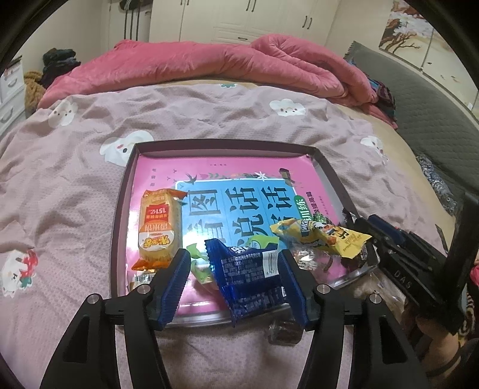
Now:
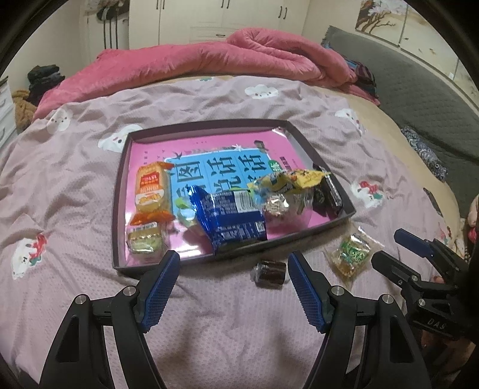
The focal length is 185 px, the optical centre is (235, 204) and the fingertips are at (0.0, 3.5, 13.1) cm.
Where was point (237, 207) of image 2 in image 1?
[265, 271]
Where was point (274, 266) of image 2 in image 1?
[292, 328]
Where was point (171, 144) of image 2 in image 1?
[185, 163]
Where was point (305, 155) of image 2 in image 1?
[333, 193]
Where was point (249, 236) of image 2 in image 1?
[273, 303]
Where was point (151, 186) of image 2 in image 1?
[158, 224]
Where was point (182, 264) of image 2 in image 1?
[194, 327]
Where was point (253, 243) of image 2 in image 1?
[275, 306]
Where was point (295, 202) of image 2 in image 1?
[324, 257]
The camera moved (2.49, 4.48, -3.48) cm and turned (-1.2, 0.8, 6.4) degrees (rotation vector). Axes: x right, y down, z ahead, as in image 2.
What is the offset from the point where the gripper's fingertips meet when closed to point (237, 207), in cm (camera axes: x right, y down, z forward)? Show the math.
Match in image 1: (265, 271)
Lens distortion: small
Without the rotation = (265, 271) rotated by (1.2, -0.8, -6.4) degrees = (269, 263)
Parallax in y = 263 − 207 = 56 px
Pixels from centre = 263 − 204 = 59 px
Depth = (focal length × move down − pixels from centre × move ahead) ÷ parallax = (185 × 4.48 − 59 × (-3.48)) ÷ 56 = (828.8 − (-205.32)) ÷ 56 = 1034.12 ÷ 56 = 18.5 cm
Right of the camera = (x − centre x) × depth ÷ focal length = (237 − 235) × 18.5 ÷ 185 = 0.2 cm
Down from the camera = (y − centre y) × depth ÷ focal length = (207 − 204) × 18.5 ÷ 185 = 0.3 cm
Offset = (right, down, depth) − fingertips = (0.2, 0.3, 18.5) − (0.0, 3.5, 13.1) = (0.2, -3.2, 5.4) cm
If I closed now, would that point be between the fingertips? no
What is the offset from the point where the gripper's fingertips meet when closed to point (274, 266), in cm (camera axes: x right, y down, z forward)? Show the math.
Match in image 1: (292, 328)
Lens distortion: too large to triangulate
Depth by eye ≈ 17.9 cm
Right of the camera ≈ 3.9 cm
Down from the camera ≈ 6.3 cm
Offset = (right, down, depth) − fingertips = (3.9, 6.3, 17.9) − (0.0, 3.5, 13.1) = (3.9, 2.8, 4.8) cm
If I closed now, would that point be between the fingertips? no
